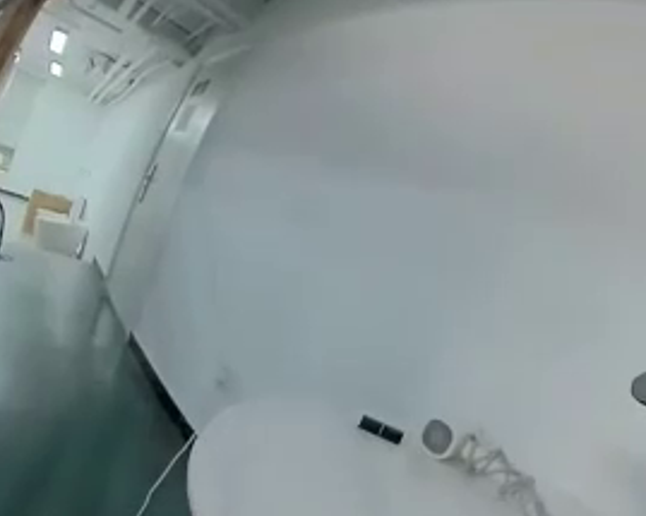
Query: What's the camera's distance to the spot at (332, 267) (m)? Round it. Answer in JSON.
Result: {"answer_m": 1.14}
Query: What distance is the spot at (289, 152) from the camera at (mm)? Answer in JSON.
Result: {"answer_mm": 1544}
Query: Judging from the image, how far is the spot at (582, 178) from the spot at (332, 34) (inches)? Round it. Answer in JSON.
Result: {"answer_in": 56}
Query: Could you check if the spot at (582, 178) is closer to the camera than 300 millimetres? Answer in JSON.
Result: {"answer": false}
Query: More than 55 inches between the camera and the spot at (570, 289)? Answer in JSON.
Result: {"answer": false}
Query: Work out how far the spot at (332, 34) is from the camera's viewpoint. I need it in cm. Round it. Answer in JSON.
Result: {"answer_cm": 169}
